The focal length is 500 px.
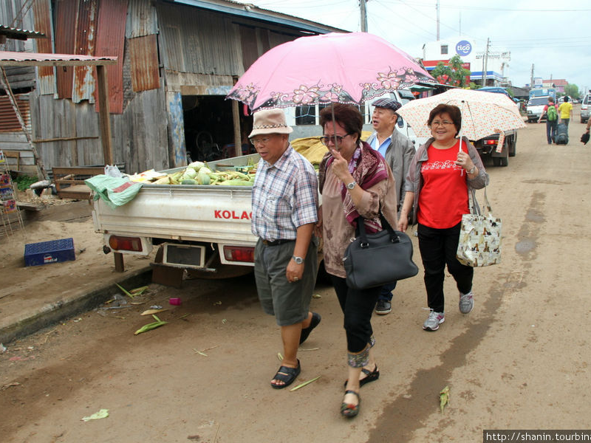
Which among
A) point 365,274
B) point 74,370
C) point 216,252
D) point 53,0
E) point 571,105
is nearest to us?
point 365,274

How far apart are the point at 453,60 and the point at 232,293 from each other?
31.2 m

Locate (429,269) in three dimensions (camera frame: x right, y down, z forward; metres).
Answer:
(1.11, 0.40, 4.21)

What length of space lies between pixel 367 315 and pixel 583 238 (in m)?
4.98

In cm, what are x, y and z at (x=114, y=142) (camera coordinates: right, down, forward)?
(-417, -183, 1150)

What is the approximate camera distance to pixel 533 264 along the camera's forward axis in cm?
578

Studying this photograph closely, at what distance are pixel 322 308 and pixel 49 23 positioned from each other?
10.4m

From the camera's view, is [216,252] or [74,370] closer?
[74,370]

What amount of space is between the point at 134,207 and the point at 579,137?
893 inches

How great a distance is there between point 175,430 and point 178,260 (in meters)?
2.07

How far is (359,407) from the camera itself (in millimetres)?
3152

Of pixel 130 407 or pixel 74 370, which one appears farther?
pixel 74 370

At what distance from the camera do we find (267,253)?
327cm

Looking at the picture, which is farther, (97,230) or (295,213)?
(97,230)

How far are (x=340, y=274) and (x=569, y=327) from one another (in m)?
2.25

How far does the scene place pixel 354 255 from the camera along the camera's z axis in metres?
2.91

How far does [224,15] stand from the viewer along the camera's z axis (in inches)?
477

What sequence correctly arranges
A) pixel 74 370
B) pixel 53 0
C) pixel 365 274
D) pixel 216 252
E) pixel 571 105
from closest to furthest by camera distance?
1. pixel 365 274
2. pixel 74 370
3. pixel 216 252
4. pixel 53 0
5. pixel 571 105

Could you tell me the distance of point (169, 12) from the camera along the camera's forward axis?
10.7m

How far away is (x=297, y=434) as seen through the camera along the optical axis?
2911 mm

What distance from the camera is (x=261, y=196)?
10.7 feet

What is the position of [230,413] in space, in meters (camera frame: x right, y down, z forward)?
(-0.41, 1.22, 3.17)

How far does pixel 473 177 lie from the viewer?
12.7ft
